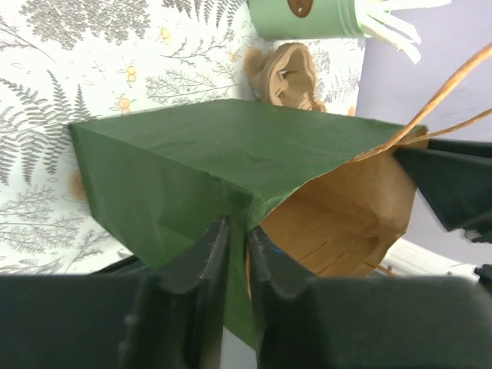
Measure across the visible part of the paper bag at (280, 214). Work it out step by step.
Physical size: about 27.8 cm
Edge pixels: (122, 242), (414, 192)
Size in the image = sqrt((414 - 122)^2 + (242 - 192)^2) = 296 px
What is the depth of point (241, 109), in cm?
34.7
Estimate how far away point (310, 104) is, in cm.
49.9
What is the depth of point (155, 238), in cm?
22.9
